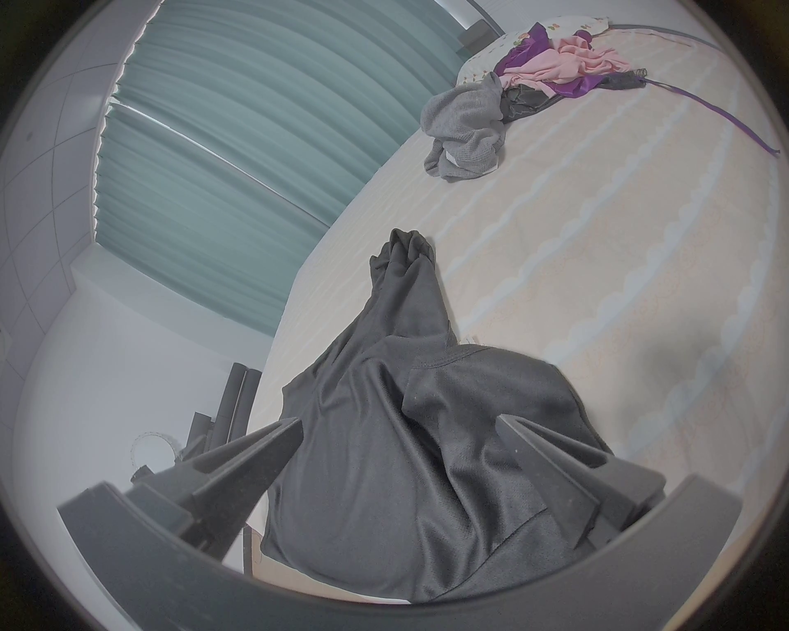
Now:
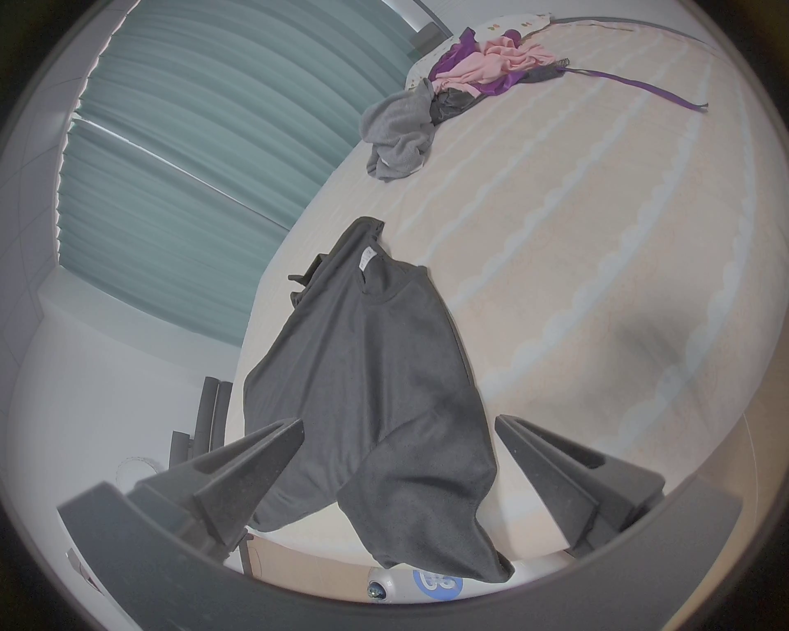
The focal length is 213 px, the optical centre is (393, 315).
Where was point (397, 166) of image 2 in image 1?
[469, 164]
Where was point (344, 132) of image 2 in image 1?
[390, 129]
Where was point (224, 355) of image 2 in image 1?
[255, 343]
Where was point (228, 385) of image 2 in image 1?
[256, 373]
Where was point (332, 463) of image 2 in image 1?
[379, 508]
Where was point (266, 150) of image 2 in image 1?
[310, 144]
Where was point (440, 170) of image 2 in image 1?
[523, 174]
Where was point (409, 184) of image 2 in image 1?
[483, 186]
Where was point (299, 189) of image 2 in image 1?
[341, 186]
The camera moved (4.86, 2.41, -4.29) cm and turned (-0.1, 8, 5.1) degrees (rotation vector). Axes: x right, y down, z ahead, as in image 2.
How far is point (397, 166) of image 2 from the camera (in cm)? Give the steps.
In image 1: (469, 164)
Lens distortion: too large to triangulate
Depth: about 32.6 cm
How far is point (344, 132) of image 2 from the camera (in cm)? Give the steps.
In image 1: (390, 129)
Lens distortion: too large to triangulate
Depth: about 113.2 cm
